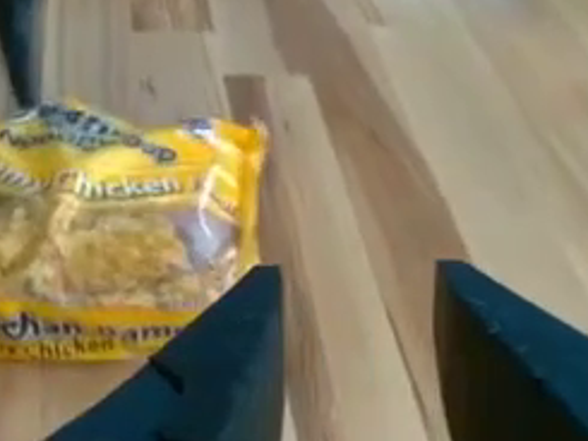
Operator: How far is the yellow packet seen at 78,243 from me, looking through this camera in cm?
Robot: 24.5
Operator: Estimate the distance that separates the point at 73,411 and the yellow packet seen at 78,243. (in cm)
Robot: 5.5
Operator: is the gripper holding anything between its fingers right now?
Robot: no, the gripper's fingers are open with nothing between them.
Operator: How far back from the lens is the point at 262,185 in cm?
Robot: 33.9
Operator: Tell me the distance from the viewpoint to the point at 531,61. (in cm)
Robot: 44.0
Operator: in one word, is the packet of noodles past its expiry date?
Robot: unknown
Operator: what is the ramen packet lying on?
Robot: the ramen packet is lying on a wooden surface.
